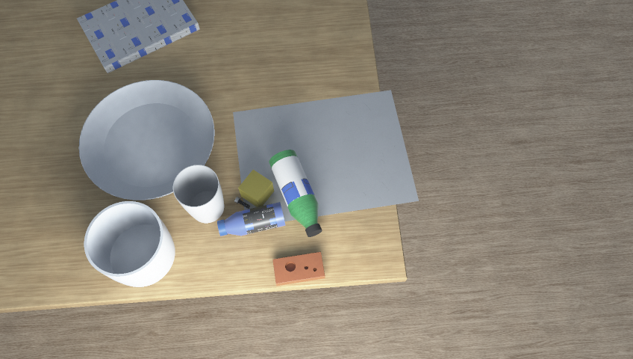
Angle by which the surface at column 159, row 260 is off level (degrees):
89
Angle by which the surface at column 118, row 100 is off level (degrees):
36
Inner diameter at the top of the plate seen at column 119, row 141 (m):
0.270
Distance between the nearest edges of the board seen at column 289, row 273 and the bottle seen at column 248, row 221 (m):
0.059
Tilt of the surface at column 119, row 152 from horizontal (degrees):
0
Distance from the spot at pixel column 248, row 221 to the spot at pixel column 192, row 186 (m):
0.134
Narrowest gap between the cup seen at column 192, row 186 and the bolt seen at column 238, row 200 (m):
0.020
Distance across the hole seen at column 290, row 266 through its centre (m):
0.020
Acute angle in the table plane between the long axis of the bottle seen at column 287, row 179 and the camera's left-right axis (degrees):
67
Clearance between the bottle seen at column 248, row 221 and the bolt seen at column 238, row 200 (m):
0.013
